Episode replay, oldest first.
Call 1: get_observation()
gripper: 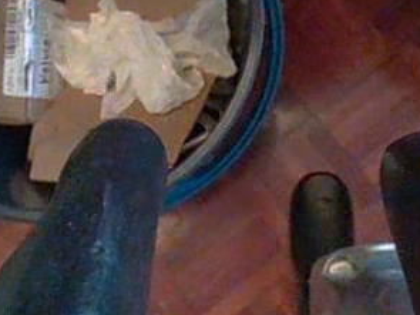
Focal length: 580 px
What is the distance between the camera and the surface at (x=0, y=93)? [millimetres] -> 533 millimeters.
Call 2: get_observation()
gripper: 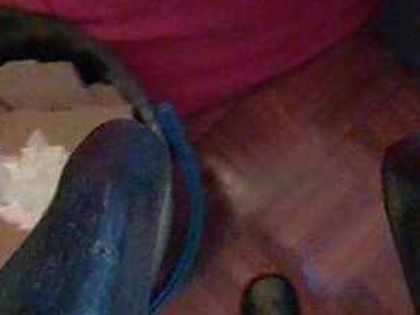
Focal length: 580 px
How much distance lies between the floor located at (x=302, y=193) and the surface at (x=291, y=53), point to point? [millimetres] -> 166 millimeters.
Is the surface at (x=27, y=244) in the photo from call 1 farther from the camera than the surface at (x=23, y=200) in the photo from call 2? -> No.
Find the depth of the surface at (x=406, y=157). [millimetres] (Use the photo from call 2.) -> 93 millimeters.
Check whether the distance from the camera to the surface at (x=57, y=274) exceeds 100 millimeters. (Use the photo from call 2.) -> No.
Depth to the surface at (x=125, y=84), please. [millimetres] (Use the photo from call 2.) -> 439 millimeters.
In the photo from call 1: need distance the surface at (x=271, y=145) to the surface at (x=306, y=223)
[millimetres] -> 97 millimeters.
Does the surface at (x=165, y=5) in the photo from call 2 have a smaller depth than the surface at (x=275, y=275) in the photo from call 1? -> Yes.
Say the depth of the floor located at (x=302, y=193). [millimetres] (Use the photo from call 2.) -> 671 millimeters.
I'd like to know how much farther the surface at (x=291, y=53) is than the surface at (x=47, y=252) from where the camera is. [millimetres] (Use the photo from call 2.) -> 544 millimeters.
